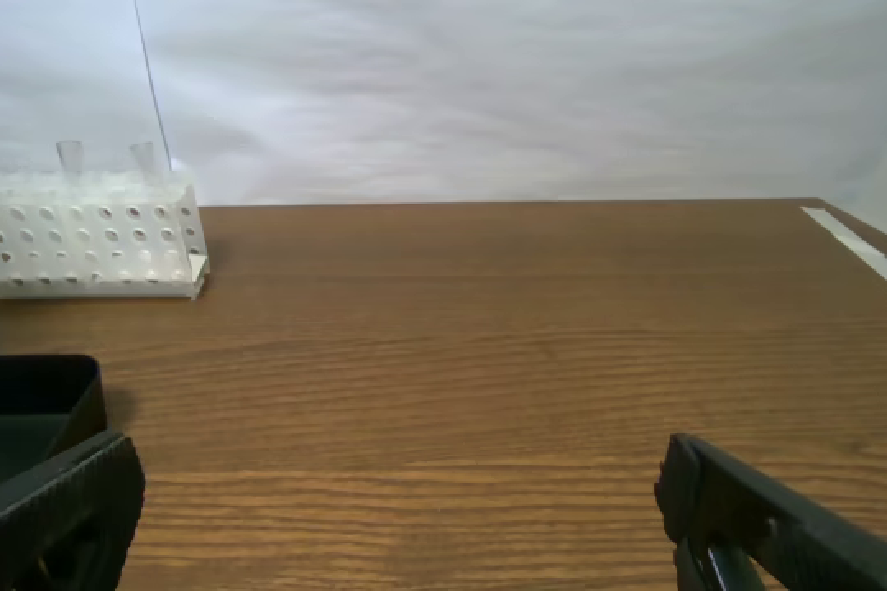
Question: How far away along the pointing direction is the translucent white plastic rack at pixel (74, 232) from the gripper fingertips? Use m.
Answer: Roughly 0.295 meters.

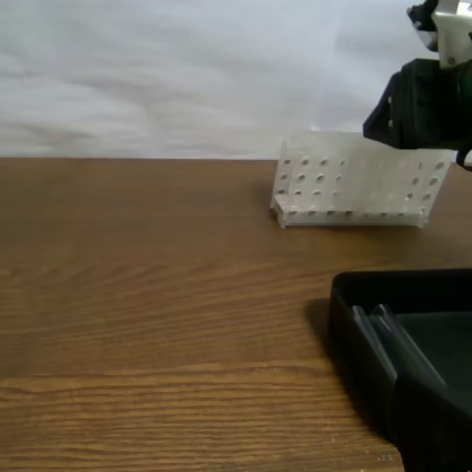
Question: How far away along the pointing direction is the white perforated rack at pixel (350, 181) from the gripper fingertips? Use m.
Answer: Roughly 0.374 meters.

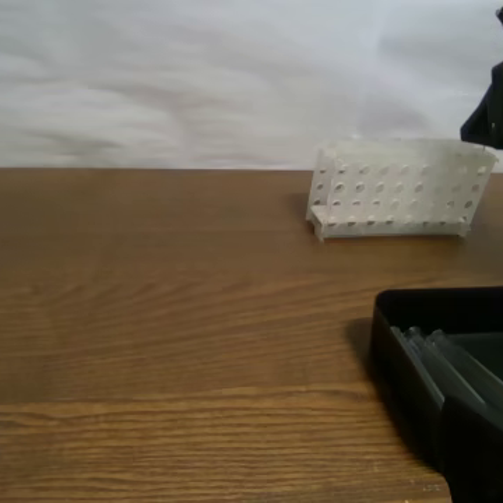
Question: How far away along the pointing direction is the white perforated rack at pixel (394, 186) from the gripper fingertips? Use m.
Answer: Roughly 0.373 meters.

